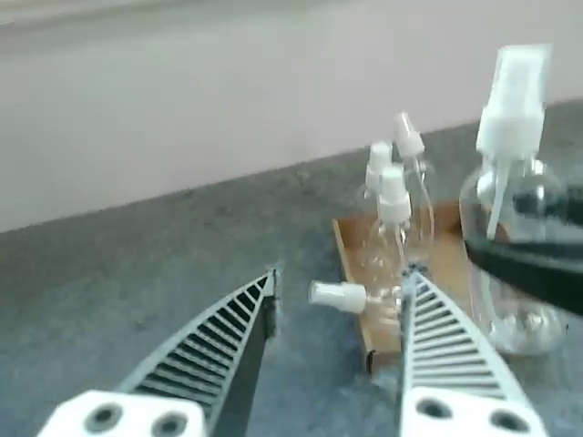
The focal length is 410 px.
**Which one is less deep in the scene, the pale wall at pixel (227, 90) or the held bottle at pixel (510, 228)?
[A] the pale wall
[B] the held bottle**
B

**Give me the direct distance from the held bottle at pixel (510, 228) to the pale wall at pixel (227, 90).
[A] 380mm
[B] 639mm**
A

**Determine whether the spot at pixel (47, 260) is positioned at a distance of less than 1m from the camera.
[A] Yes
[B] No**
A

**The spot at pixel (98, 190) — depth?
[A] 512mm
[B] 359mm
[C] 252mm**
A

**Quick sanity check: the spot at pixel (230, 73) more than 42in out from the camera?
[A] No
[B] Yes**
A

